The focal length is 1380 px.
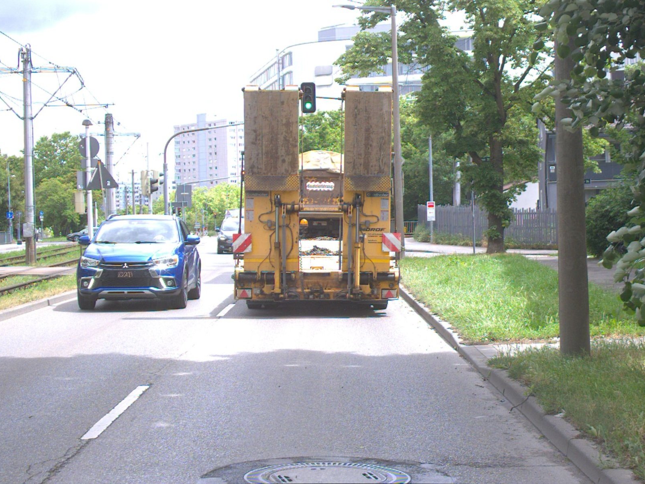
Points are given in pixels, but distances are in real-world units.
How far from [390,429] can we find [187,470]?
217cm

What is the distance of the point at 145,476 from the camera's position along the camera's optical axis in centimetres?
818

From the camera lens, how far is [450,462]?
8.70 metres

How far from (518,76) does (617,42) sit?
115 feet

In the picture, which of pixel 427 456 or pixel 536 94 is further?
pixel 536 94

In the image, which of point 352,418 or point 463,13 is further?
point 463,13

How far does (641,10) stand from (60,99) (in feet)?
142

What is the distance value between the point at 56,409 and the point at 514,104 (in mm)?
34599

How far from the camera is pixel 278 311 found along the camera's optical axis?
2257 cm

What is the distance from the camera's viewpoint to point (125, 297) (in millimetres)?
23427

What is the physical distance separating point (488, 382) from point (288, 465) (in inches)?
185

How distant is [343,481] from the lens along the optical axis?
8.02m

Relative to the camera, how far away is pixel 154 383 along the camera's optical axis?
1281 centimetres

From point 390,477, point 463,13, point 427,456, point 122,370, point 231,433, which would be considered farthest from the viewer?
point 463,13

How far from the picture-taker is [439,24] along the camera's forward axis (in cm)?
4418

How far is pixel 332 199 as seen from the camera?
3170 cm

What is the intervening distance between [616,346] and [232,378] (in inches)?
143

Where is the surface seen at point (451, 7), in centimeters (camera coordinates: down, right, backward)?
(-779, 432, -4617)

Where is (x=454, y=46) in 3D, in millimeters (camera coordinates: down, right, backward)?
(-6097, 4136, -43230)

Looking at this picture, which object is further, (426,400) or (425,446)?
(426,400)

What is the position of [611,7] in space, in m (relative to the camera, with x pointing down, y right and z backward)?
(-1.74, 2.15, -10.24)

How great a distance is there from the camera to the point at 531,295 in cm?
2020

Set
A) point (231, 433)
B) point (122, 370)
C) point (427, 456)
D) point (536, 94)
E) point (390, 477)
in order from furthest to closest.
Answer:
point (536, 94), point (122, 370), point (231, 433), point (427, 456), point (390, 477)
